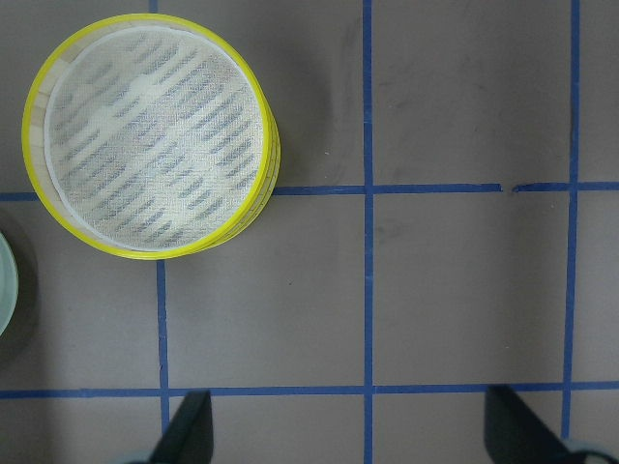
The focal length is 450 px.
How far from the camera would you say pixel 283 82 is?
0.51 meters

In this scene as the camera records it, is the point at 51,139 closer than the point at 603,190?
Yes

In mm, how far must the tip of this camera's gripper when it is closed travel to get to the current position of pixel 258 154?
304

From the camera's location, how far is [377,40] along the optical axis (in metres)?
0.50

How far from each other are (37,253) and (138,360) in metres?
0.17

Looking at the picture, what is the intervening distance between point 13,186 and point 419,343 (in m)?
0.51

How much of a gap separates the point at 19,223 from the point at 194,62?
0.29m

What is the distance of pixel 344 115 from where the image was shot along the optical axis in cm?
50.8

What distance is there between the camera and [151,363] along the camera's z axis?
532 millimetres

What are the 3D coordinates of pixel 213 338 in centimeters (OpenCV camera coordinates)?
(-12.1, 13.0, 52.9)

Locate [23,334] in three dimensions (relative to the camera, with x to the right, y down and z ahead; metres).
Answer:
(-0.347, 0.126, 0.530)

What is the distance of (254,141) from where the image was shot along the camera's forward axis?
0.42m

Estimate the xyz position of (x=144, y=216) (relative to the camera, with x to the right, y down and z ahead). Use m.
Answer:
(-0.165, -0.013, 0.431)

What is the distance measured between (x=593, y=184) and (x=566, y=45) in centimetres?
16.0

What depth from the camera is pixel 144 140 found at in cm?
42.6

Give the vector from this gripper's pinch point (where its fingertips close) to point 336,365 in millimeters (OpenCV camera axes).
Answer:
(14, 103, 371)

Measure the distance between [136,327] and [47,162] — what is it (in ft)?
0.71

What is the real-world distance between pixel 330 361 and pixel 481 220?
0.791ft

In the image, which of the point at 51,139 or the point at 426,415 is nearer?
the point at 51,139

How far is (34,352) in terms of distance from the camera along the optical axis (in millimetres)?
531

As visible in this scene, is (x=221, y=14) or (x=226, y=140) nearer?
(x=226, y=140)

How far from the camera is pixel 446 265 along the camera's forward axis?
20.50 inches

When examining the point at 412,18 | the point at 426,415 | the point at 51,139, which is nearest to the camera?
the point at 51,139

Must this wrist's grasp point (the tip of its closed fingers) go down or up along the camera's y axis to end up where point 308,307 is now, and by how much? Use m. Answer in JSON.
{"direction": "down", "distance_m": 0.033}

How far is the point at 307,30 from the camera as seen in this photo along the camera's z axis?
50.0 centimetres

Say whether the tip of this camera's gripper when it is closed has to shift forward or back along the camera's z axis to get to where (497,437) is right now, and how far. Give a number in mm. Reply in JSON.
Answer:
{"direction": "back", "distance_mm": 24}

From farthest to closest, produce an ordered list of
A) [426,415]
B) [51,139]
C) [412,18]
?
[426,415] → [412,18] → [51,139]
